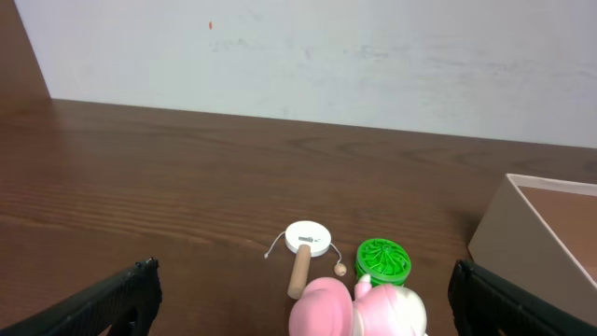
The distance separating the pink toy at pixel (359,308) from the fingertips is 0.161m.
